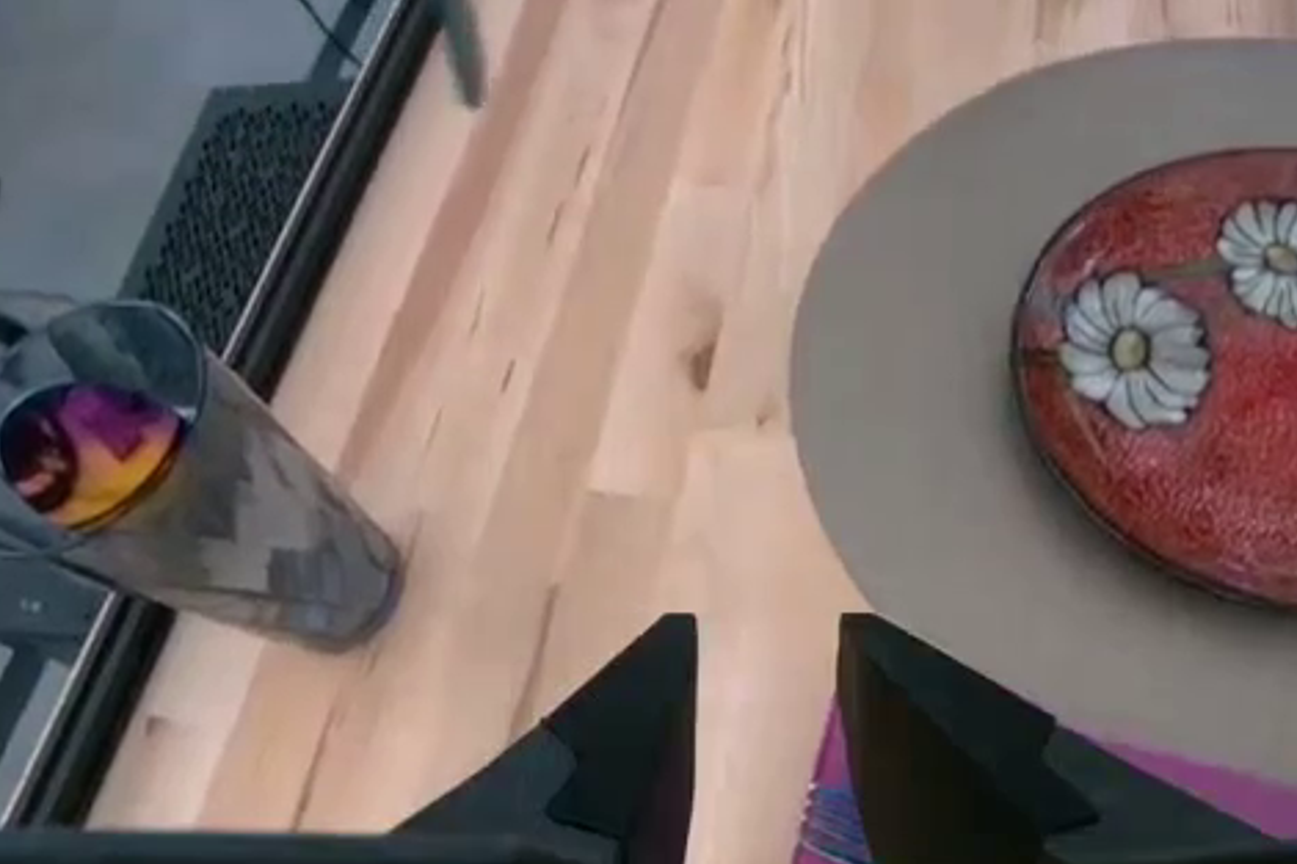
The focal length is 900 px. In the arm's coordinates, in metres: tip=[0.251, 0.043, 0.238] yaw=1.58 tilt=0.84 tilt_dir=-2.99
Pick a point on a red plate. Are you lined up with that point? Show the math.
Red plate: pixel (1290, 335)
Spot straight below the gripper: (835, 856)
Offset right in the picture: about 0.200 m
Offset up in the picture: about 0.193 m
Picture right, in the arm's axes = (cos(yaw), sin(yaw)) = (cos(1.58), sin(1.58)) = (-0.009, 1.000)
Picture up, in the arm's axes = (-sin(yaw), cos(yaw)) = (-1.000, -0.009)
Move = offset right * picture right + offset up * picture up = 0.200 * (-0.009, 1.000) + 0.193 * (-1.000, -0.009) = (-0.195, 0.198) m
New position = tip + move = (0.251, 0.043) + (-0.195, 0.198) = (0.056, 0.241) m
Length of the move = sqrt((-0.195)^2 + 0.198^2) = 0.278 m
Lined up (within 0.02 m)? 0.278 >= 0.02, so no
